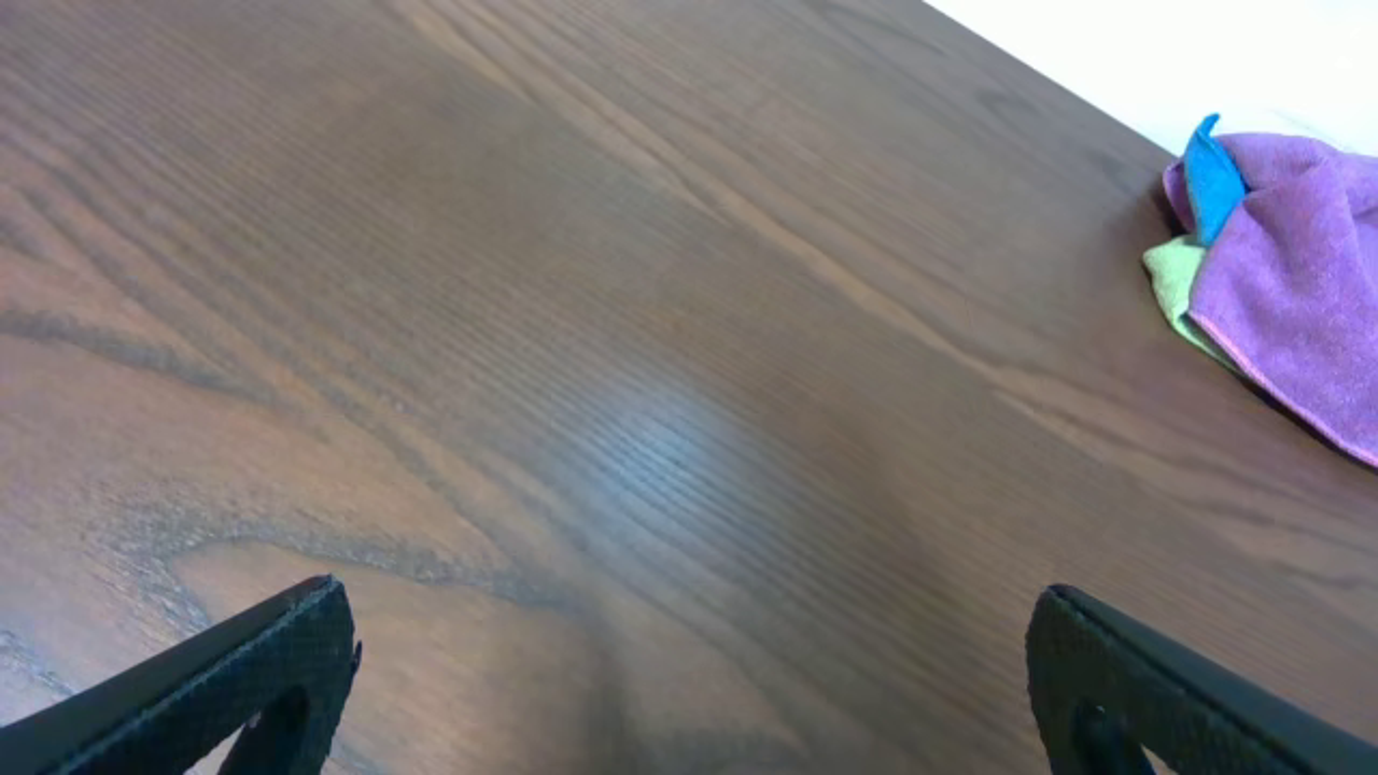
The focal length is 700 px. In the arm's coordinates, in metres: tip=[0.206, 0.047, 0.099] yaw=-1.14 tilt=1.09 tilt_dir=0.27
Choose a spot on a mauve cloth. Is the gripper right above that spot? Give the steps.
Mauve cloth: pixel (1284, 291)
Where the gripper would land: (558, 761)
Offset right in the image: about 0.345 m
Offset up in the image: about 0.229 m
Image right, in the arm's axes = (cos(yaw), sin(yaw)) = (cos(-1.14), sin(-1.14)) = (0.418, -0.909)
Image up, in the arm's axes = (-sin(yaw), cos(yaw)) = (0.909, 0.418)
Move = offset right * image right + offset up * image up = 0.345 * (0.418, -0.909) + 0.229 * (0.909, 0.418) = (0.352, -0.218) m
Goal = tip + move = (0.206, 0.047) + (0.352, -0.218) = (0.558, -0.171) m
Length of the move = sqrt(0.352^2 + (-0.218)^2) = 0.414 m
Lined up (within 0.02 m)? 0.414 >= 0.02, so no
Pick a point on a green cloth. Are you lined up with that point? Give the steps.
Green cloth: pixel (1174, 259)
Where the gripper would land: (558, 761)
Offset right in the image: about 0.317 m
Offset up in the image: about 0.268 m
Image right, in the arm's axes = (cos(yaw), sin(yaw)) = (cos(-1.14), sin(-1.14)) = (0.418, -0.909)
Image up, in the arm's axes = (-sin(yaw), cos(yaw)) = (0.909, 0.418)
Move = offset right * image right + offset up * image up = 0.317 * (0.418, -0.909) + 0.268 * (0.909, 0.418) = (0.376, -0.176) m
Goal = tip + move = (0.206, 0.047) + (0.376, -0.176) = (0.582, -0.129) m
Length of the move = sqrt(0.376^2 + (-0.176)^2) = 0.415 m
Lined up (within 0.02 m)? 0.415 >= 0.02, so no
